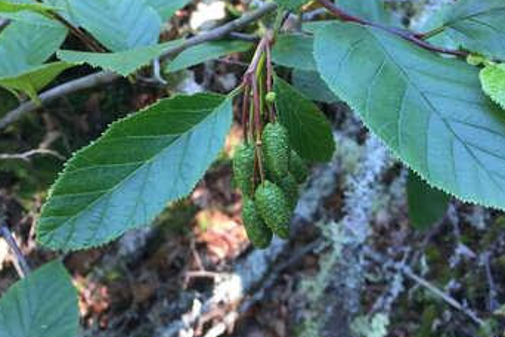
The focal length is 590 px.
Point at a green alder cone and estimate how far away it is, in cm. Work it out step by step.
Pixel: (273, 209)
Edges: (263, 182), (287, 238)
Size in the image = √((287 − 263)² + (238 − 182)²) = 61 px
Actual size ≈ 1.8 cm
Distance from the camera = focal length × actual size ÷ size in the image = 590 × 1.8 ÷ 61 = 17.4 cm
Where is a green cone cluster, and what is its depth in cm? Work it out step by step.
Pixel: (273, 189)
Edges: (265, 247), (272, 124)
Size in the image = √((272 − 265)² + (247 − 124)²) = 123 px
Actual size ≈ 3.6 cm
Distance from the camera = focal length × actual size ÷ size in the image = 590 × 3.6 ÷ 123 = 17.3 cm
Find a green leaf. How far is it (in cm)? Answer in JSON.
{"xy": [433, 116], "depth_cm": 15.2}
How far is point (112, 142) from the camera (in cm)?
16.0
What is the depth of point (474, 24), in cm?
17.5
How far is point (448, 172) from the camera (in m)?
0.145
